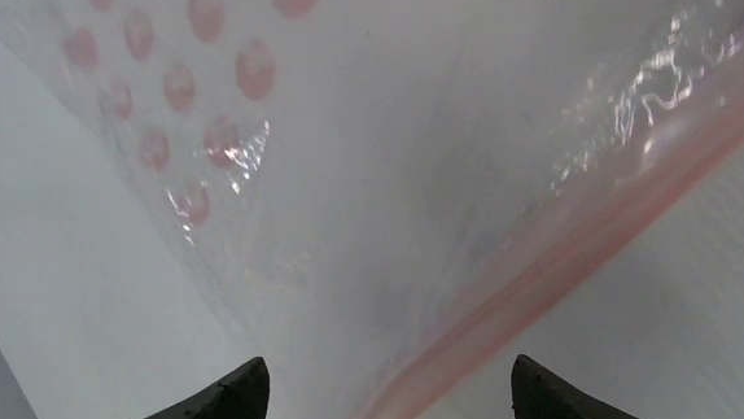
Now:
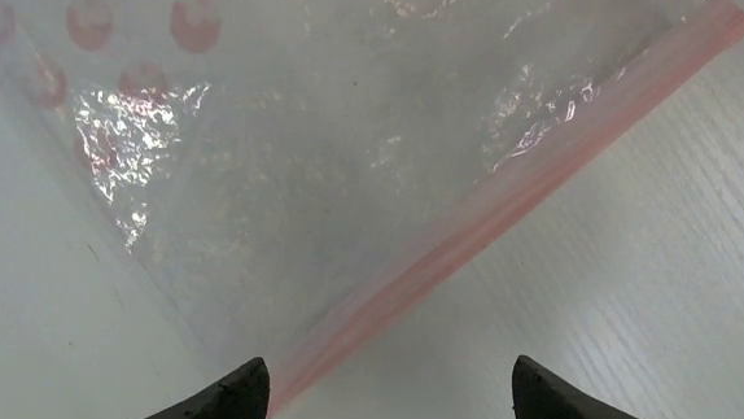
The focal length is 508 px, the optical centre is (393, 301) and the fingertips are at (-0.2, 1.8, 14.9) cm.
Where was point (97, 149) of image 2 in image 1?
[194, 203]
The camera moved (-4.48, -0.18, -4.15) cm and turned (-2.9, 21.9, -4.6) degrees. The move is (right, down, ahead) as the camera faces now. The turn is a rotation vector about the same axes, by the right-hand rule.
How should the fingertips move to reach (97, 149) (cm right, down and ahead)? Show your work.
Match in image 1: (194, 203)
Lens distortion: small
Without the rotation = (194, 203) rotated by (2.9, -21.9, 4.6) degrees = (-77, 115)
Shift in x = -77 − 97 = -174 px
Pixels from centre = -77 − 393 = -470 px
Depth = (focal length × move right − pixels from centre × move ahead) / shift = (508 × (-4.48) − (-470) × (-4.15)) / (-174) = (-2275.84 − 1950.5) / (-174) = -4226.34 / (-174) = 24.3 cm
Right of the camera = (x − centre x) × depth / focal length = (97 − 393) × 24.3 / 508 = -14.2 cm
Down from the camera = (y − centre y) × depth / focal length = (149 − 301) × 24.3 / 508 = -7.3 cm
From the fingertips = (right, down, depth) − fingertips = (-14.2, -7.3, 24.3) − (-0.2, 1.8, 14.9) = (-14.0, -9.1, 9.4) cm
Would closing now pinch that exact spot? no
